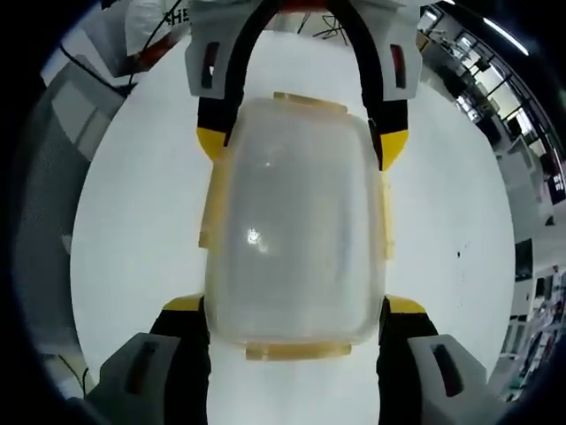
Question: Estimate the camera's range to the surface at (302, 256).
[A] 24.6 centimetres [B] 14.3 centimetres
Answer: B

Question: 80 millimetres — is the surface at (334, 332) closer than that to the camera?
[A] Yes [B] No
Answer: B

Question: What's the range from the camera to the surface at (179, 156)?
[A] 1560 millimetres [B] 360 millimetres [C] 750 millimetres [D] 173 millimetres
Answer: D

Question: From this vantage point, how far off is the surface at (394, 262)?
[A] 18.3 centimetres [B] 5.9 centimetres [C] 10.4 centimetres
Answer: A

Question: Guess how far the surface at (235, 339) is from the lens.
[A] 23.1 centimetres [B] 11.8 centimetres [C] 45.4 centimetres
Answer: B

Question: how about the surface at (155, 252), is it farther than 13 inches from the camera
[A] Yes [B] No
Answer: B

